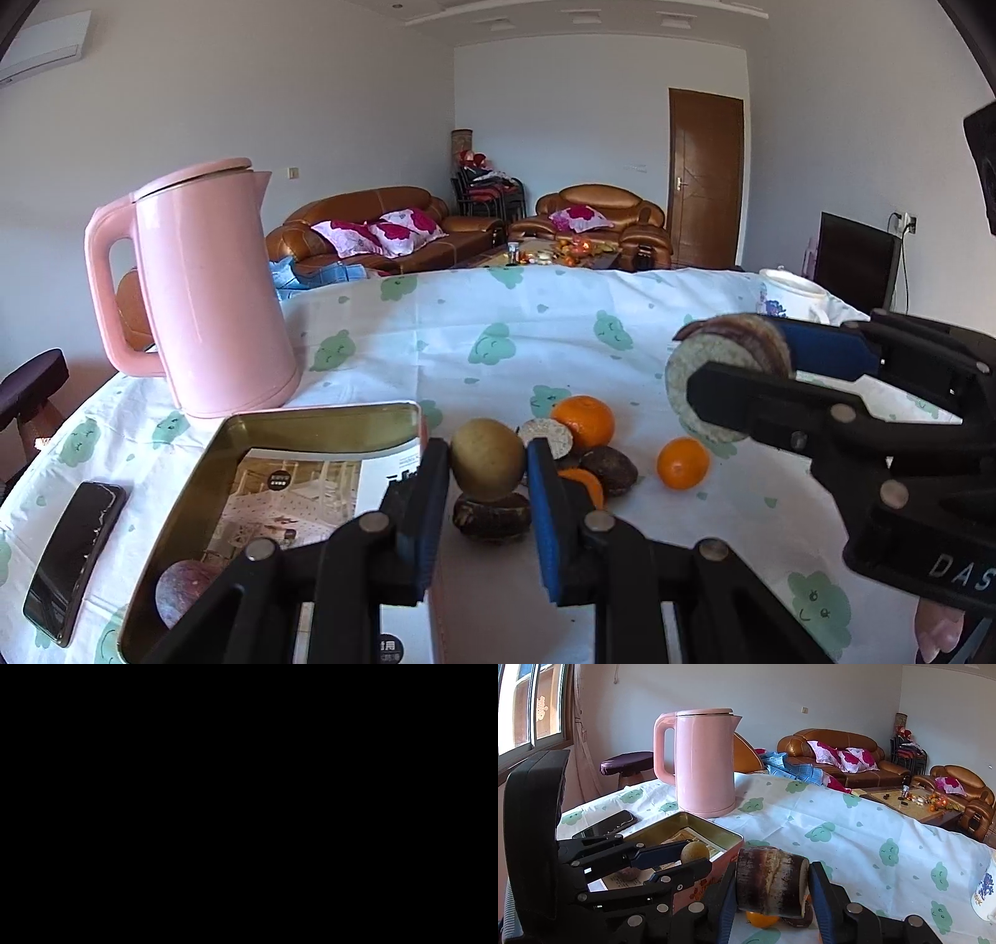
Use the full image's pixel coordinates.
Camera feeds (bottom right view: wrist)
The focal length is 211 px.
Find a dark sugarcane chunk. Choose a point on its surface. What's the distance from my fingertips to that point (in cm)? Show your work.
Where the fingertips would meet: pixel (775, 871), depth ≈ 12.9 cm
Dark sugarcane chunk: pixel (771, 882), depth ≈ 9.9 cm
Ahead = object depth - fingertip depth = 9.9 - 12.9 = -3.0 cm
Right of the fingertips ≈ -0.2 cm
Down from the fingertips ≈ -0.3 cm
Distance = sqrt(ahead^2 + right^2 + down^2) = sqrt((-3.0)^2 + (-0.2)^2 + (-0.3)^2) = 3.0 cm
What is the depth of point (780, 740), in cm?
278.3
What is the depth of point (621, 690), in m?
1.589
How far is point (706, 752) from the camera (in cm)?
38.9
